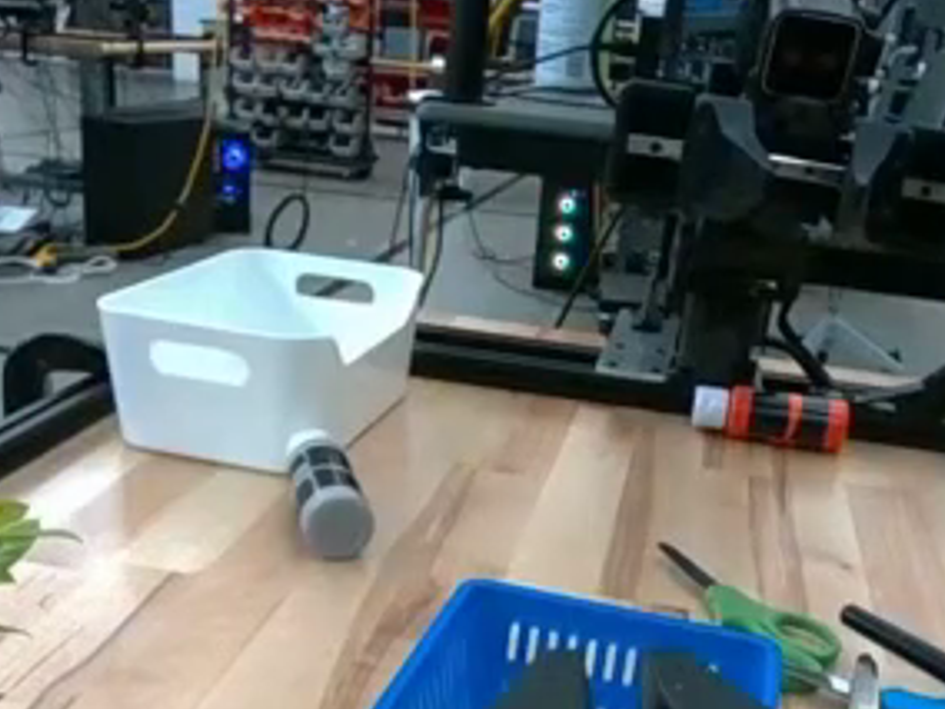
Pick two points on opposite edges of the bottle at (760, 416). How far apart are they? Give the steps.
True size ≈ 9.9 cm
Opposite edges: (693, 409), (845, 426)
Apparent size = √((845 − 693)² + (426 − 409)²) = 153 px
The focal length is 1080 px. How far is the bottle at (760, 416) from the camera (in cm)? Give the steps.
Distance from the camera = focal length × true size ÷ apparent size = 1080 × 9.9 ÷ 153 = 69.9 cm
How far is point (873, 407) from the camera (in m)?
0.736
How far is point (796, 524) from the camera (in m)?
0.601
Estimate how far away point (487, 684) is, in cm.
38.6
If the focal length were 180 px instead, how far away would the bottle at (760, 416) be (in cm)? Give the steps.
Distance from the camera = focal length × true size ÷ apparent size = 180 × 9.9 ÷ 153 = 11.6 cm
